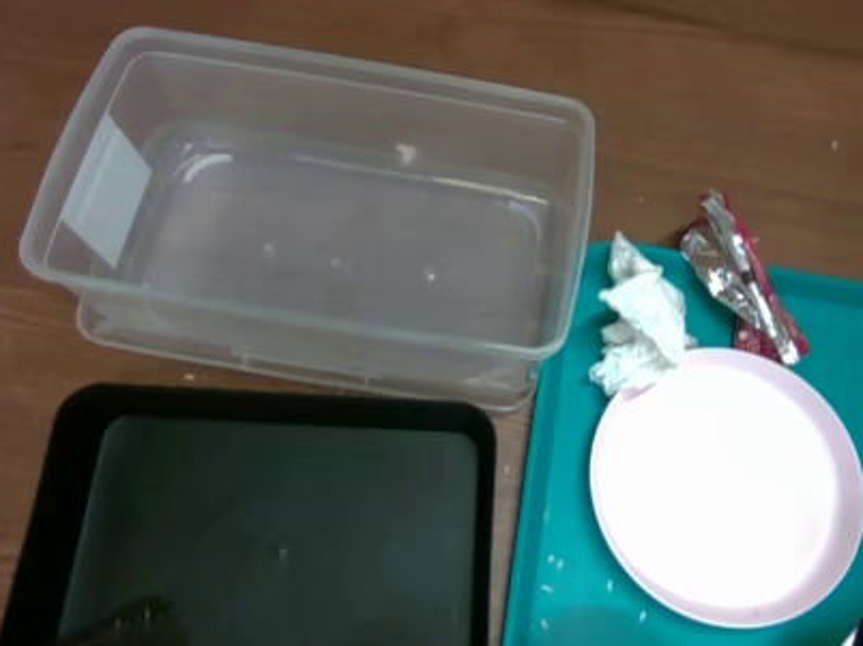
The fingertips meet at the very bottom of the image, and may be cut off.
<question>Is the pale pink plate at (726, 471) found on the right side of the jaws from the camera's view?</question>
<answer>Yes.</answer>
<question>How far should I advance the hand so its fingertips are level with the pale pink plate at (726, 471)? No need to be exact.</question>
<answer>34 centimeters.</answer>
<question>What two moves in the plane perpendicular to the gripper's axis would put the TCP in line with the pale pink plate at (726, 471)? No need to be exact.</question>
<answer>14 centimeters right / 19 centimeters down.</answer>
